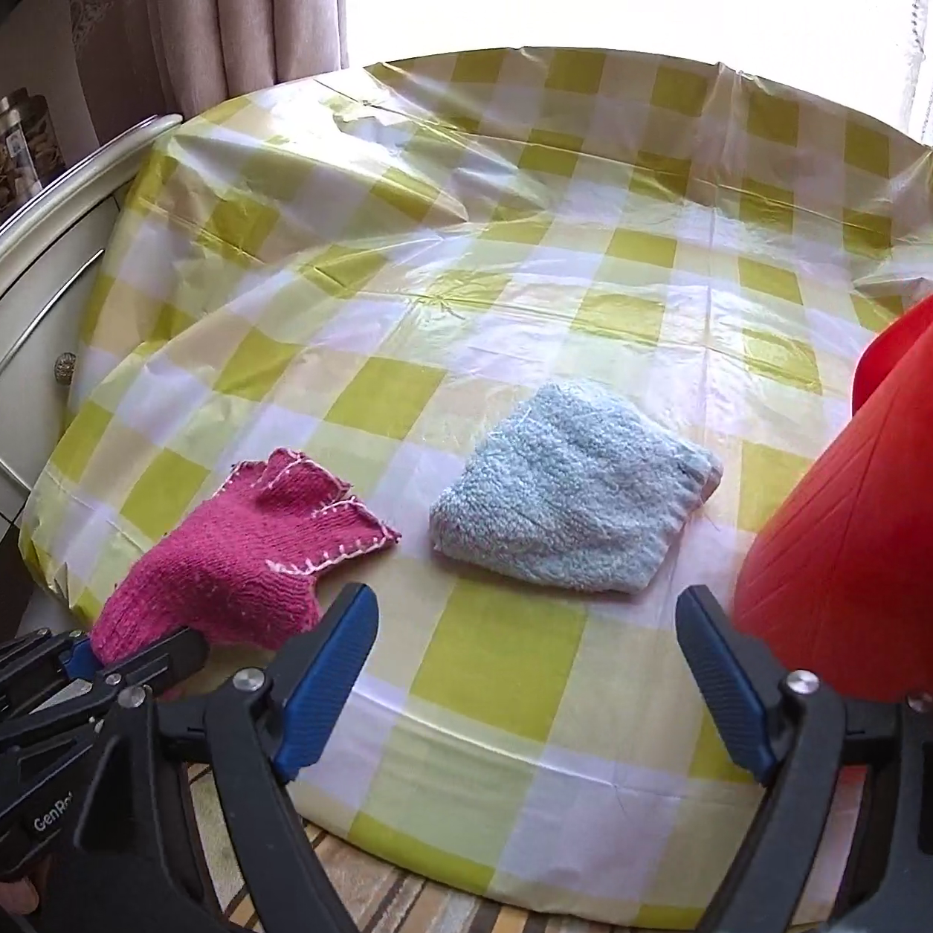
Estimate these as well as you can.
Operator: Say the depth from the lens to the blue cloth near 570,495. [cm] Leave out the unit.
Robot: 17.5
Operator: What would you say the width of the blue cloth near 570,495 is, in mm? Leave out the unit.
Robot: 90
